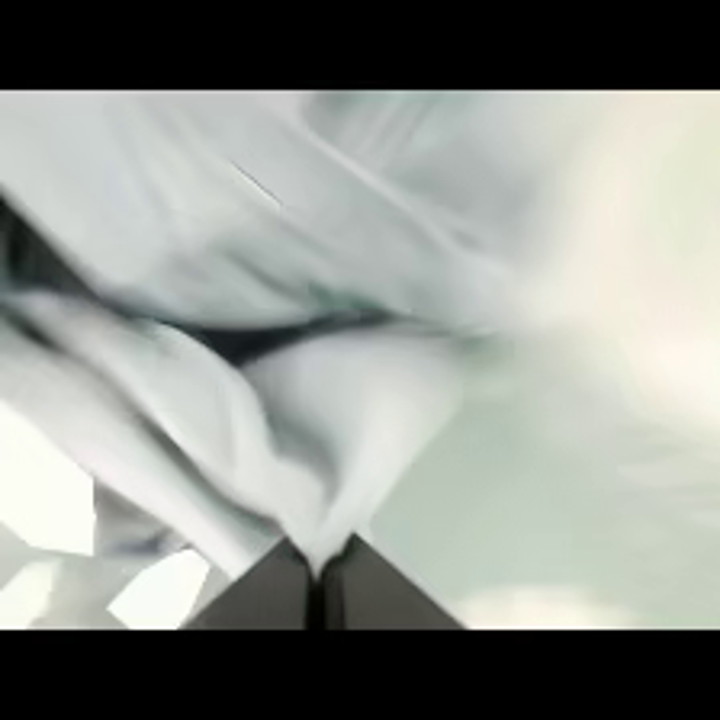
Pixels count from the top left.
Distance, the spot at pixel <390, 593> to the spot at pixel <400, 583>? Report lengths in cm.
0.6cm
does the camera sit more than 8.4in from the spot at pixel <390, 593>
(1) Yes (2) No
(2) No
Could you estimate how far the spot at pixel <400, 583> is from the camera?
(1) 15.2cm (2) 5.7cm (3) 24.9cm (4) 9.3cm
(1) 15.2cm
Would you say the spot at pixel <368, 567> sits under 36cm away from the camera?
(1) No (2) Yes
(2) Yes
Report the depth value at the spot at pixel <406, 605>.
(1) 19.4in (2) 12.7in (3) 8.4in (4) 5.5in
(4) 5.5in
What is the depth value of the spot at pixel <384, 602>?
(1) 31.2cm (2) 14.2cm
(2) 14.2cm
